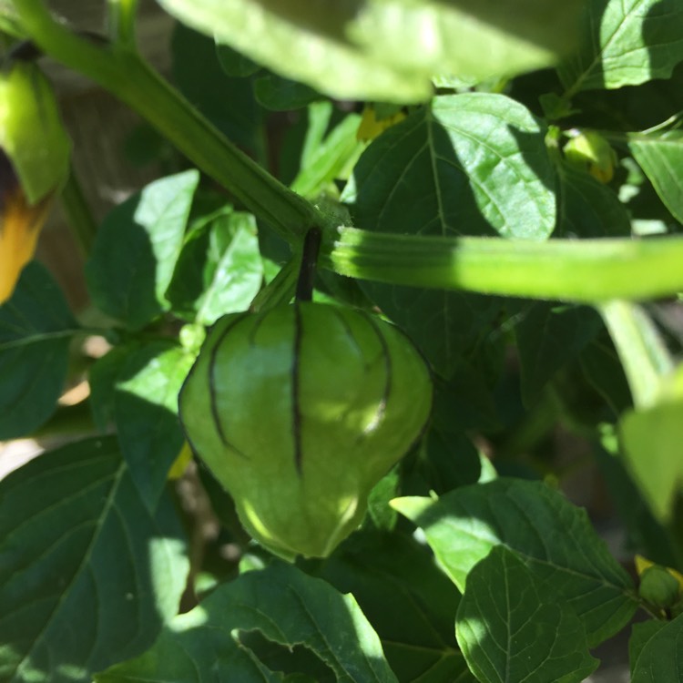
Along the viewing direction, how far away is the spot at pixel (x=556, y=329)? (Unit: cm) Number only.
26.3
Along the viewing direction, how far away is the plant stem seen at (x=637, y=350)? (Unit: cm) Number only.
16.1
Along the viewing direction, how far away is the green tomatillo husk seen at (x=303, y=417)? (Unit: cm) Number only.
18.5
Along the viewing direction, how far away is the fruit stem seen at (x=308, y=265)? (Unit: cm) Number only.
20.0
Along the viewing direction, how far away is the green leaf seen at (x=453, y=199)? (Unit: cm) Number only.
24.0
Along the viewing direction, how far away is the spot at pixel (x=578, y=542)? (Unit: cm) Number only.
26.4
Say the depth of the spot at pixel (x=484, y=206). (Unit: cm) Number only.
23.8
